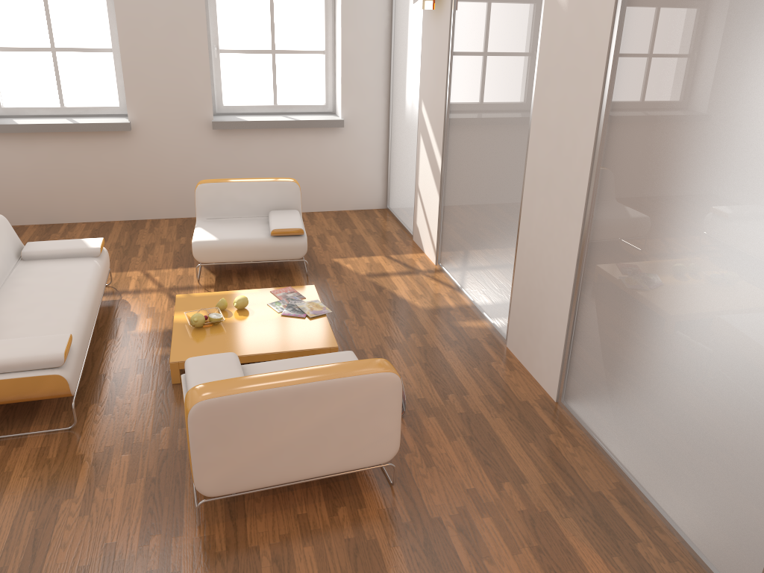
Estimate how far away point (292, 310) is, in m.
4.563
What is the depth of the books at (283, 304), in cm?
463.9
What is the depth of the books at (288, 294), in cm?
479.5
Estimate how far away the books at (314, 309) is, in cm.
457.0
